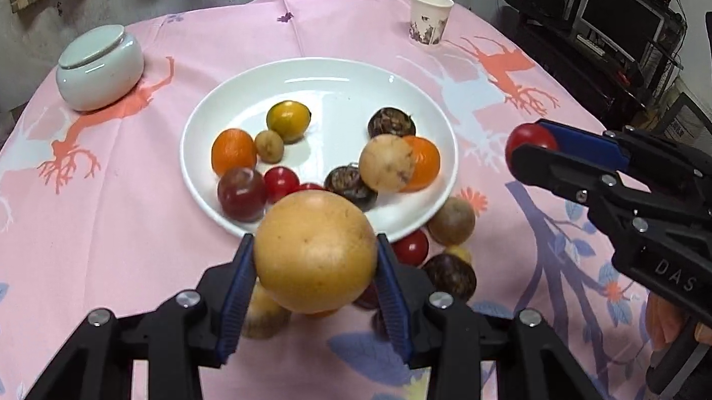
In normalised coordinates running from -1 at the right edge to +1 at the left edge, is the white jar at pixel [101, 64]'s horizontal coordinate negative or positive? positive
If this shot were printed on clear film and looked at from the front, would the paper cup appear on the right or left of the white jar? right
Is it correct to say that the large tan round fruit at pixel [314, 242] sits nearer to the camera than the paper cup? yes
To find the paper cup in the image after spotting the large tan round fruit at pixel [314, 242], should I look left or right? right
When grasped by the same hand, would the white jar stick out further from the fingers than the large tan round fruit at pixel [314, 242]? yes
Would a depth camera at this viewpoint give the large tan round fruit at pixel [314, 242] a greater depth reading than the white jar? no
